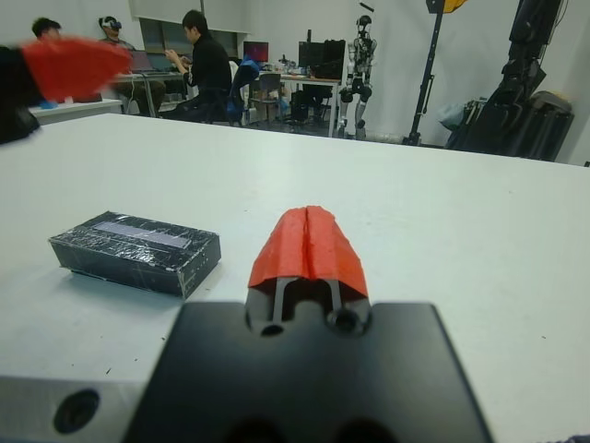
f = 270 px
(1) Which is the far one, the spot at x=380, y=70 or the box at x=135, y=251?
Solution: The spot at x=380, y=70.
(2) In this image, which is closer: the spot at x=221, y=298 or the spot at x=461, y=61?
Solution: The spot at x=221, y=298.
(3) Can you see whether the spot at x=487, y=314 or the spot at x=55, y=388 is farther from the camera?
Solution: The spot at x=487, y=314.
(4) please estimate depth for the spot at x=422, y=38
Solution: ~2.75 meters.
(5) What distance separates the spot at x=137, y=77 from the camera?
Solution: ~2.70 meters.
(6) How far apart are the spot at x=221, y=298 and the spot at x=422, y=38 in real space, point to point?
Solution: ~3.51 meters.
